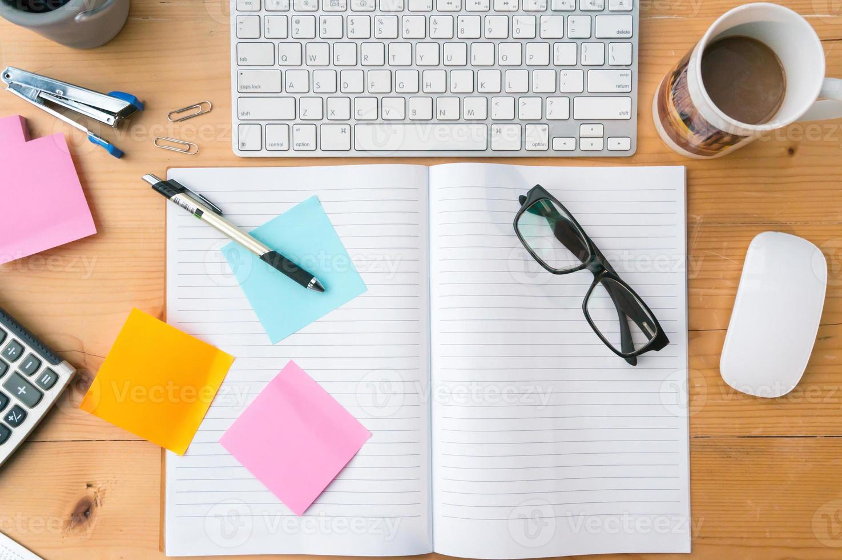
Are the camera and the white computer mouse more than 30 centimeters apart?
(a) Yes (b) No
a
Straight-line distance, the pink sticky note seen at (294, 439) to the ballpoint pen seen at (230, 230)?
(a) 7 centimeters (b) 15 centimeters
b
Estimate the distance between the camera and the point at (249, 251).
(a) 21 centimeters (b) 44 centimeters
b
